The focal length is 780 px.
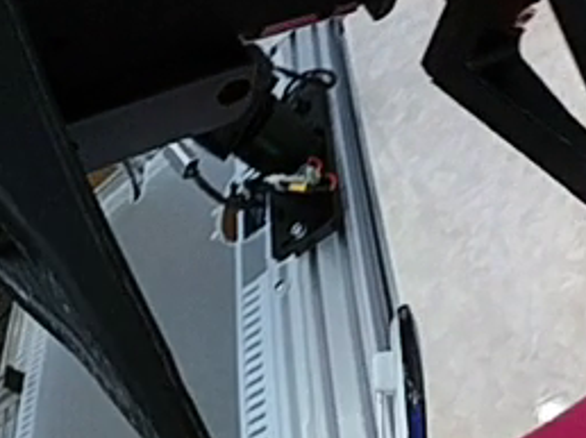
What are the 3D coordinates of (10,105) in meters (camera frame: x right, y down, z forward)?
(-0.038, -0.014, 0.100)

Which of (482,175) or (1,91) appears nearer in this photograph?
(1,91)

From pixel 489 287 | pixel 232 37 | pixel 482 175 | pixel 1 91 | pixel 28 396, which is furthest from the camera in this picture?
pixel 28 396

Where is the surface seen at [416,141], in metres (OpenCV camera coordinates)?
(0.094, -0.058, 0.579)

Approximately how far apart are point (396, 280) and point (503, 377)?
0.405 feet

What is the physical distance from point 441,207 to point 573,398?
0.597ft

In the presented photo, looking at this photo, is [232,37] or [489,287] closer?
[232,37]

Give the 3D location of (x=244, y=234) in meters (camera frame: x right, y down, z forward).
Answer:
(-0.043, 0.014, 0.682)

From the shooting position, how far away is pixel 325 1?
0.528 ft

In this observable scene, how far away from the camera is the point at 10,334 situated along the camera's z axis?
0.971m

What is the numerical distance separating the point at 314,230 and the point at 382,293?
0.097m

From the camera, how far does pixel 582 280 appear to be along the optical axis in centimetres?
40.8

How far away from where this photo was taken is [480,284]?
46.2 cm

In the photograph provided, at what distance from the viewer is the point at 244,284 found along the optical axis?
0.644 metres

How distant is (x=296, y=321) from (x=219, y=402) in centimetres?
9.1

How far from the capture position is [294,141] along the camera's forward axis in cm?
64.2

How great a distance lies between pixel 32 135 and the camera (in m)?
0.100

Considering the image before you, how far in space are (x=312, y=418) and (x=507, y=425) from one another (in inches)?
5.95

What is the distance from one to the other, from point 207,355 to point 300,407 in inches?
5.26

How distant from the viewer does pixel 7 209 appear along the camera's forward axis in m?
0.098

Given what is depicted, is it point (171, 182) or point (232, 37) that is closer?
point (232, 37)

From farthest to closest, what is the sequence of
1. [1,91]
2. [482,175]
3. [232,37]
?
[482,175] → [232,37] → [1,91]

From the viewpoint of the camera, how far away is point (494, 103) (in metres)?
0.173
